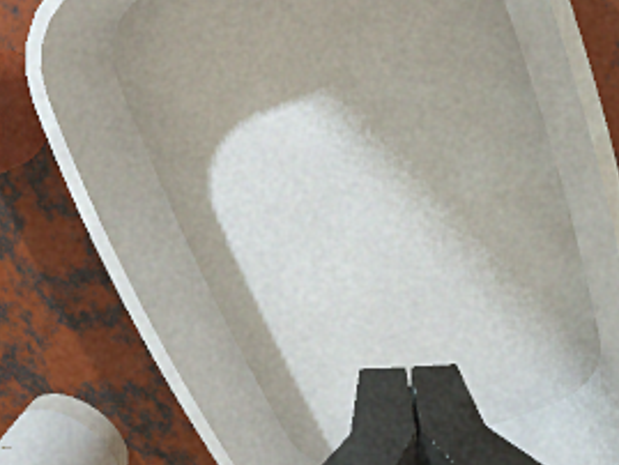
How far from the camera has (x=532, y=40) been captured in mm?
184

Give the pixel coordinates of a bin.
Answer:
(355, 162)

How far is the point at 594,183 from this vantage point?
0.174 metres

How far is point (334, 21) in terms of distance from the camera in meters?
0.211

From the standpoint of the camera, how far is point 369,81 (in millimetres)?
217

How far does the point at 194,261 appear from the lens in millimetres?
250

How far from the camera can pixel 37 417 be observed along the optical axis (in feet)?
0.895

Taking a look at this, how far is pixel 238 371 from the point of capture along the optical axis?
25.5cm

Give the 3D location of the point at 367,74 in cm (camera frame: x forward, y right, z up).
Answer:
(21.6, 2.2, 6.0)

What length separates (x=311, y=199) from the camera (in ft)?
0.775
